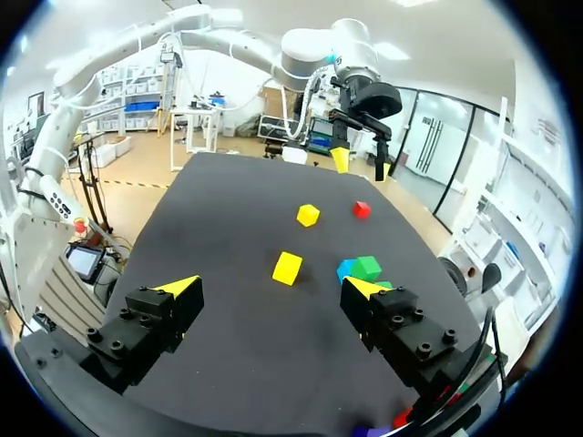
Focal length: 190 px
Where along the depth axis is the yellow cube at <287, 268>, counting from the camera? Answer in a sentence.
The yellow cube at <287, 268> lies at roughly 24.6 centimetres from the camera.
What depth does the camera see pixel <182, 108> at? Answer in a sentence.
The estimated depth of pixel <182, 108> from the camera is 183.9 centimetres.
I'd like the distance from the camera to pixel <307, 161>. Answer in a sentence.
The estimated depth of pixel <307, 161> from the camera is 340.4 centimetres.
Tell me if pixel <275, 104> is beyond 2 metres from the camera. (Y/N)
Y.
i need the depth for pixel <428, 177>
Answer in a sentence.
From the viewpoint of this photo, pixel <428, 177> is 303.5 centimetres away.
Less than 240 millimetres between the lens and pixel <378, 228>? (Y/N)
N.
